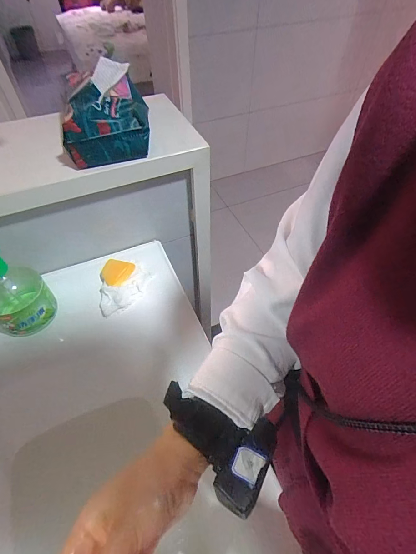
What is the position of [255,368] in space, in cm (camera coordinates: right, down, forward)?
(4.2, 8.3, 27.8)

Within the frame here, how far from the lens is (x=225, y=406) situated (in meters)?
0.257

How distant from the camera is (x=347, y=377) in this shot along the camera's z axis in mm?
181

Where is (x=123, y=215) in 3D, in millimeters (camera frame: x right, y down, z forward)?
(-146, -106, 531)

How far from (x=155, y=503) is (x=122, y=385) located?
1.005 ft

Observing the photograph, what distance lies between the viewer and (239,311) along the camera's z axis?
306mm

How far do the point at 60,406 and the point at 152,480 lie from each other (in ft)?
1.039

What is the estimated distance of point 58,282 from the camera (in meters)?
0.534

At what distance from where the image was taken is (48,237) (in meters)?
0.504

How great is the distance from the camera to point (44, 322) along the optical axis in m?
0.473

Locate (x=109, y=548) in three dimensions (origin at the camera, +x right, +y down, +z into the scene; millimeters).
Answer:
(-66, 183, 208)

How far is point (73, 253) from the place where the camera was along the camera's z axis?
21.61 inches

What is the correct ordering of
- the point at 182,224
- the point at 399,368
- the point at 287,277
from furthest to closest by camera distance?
the point at 182,224
the point at 287,277
the point at 399,368

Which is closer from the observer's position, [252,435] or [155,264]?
[252,435]

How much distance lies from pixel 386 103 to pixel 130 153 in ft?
1.177

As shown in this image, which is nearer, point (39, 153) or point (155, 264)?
point (39, 153)

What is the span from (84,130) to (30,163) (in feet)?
0.369

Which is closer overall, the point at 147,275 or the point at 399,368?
the point at 399,368

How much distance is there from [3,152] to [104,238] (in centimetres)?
19.2

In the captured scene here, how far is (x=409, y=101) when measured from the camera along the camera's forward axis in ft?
0.518

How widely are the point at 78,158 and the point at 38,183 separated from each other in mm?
65

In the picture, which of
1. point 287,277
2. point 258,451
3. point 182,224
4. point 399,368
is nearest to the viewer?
point 399,368

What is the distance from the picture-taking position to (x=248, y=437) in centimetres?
26.0
